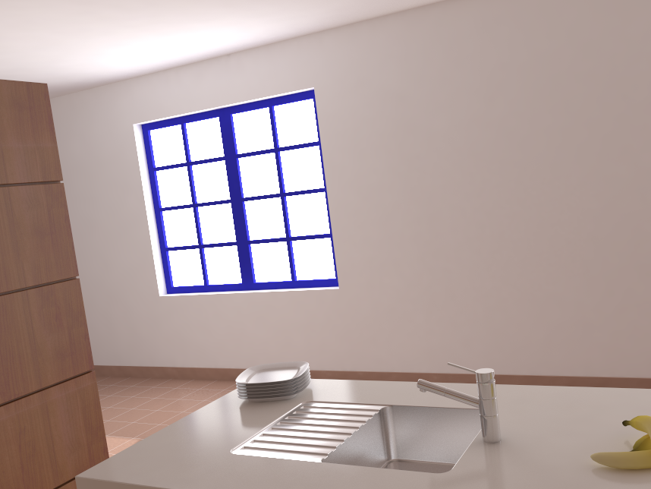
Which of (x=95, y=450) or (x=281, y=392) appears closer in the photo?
(x=281, y=392)

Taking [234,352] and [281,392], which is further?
[234,352]

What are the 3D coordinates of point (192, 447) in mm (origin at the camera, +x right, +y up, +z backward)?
(-358, -546, -1812)

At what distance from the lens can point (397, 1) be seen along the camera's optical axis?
4.09 meters

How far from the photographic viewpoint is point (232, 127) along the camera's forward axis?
5216mm

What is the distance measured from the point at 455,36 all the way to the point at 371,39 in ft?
1.90

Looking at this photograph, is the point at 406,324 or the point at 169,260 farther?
the point at 169,260

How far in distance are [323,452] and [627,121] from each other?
9.81 ft

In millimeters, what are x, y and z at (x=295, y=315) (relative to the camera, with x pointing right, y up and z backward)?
(-224, -533, -5053)

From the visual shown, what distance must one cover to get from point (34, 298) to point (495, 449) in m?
1.91

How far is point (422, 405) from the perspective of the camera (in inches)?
75.0

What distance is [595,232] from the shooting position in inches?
156

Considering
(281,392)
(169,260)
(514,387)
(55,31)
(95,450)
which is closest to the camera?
(514,387)

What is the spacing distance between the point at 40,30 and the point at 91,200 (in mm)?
2280

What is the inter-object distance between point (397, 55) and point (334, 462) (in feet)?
10.7

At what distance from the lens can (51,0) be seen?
10.9 feet

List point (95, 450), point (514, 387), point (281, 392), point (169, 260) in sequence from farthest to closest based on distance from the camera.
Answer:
point (169, 260)
point (95, 450)
point (281, 392)
point (514, 387)

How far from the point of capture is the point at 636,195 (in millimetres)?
3816

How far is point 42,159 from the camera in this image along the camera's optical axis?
8.98 feet

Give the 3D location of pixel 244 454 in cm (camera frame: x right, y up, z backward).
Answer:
(-21, -54, -173)

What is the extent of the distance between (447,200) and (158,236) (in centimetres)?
259

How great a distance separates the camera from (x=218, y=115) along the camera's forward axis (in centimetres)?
526

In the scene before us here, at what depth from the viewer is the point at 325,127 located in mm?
4719
